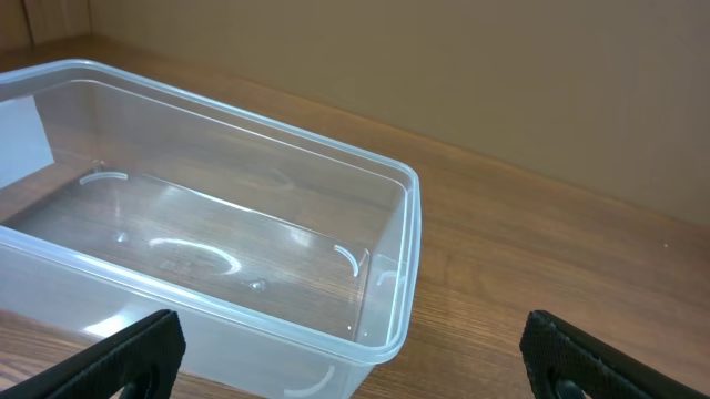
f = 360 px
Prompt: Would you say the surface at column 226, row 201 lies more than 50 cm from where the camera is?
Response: no

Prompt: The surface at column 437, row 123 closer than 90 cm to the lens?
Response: yes

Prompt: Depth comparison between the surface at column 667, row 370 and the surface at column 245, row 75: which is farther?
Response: the surface at column 245, row 75

